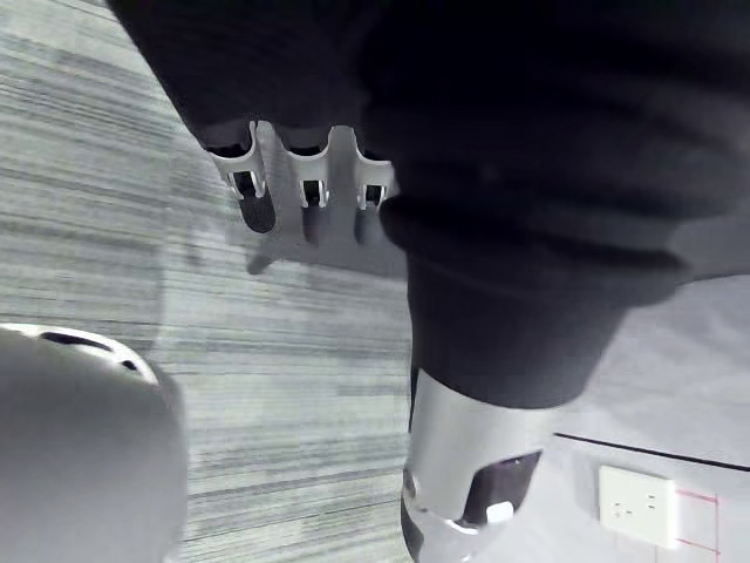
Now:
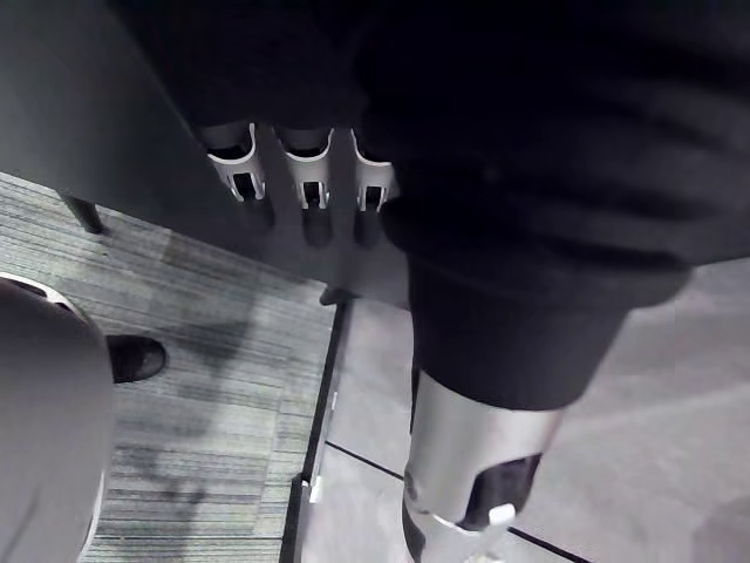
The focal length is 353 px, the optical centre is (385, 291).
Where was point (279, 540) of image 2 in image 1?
hidden
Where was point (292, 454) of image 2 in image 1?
hidden
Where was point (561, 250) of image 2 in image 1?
on the gripper
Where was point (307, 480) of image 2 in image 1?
hidden
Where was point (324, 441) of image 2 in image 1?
hidden
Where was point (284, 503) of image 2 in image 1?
hidden
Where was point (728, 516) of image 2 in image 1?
out of view
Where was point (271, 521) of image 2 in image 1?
hidden
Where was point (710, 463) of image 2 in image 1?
out of view
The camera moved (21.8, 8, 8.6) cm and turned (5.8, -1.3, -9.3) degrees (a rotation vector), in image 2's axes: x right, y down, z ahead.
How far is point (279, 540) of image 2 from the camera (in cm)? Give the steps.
Match in image 1: hidden, so can't triangulate
Depth ≈ 61.3 cm
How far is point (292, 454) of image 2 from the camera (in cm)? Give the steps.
Match in image 1: hidden, so can't triangulate
Depth ≈ 63.3 cm
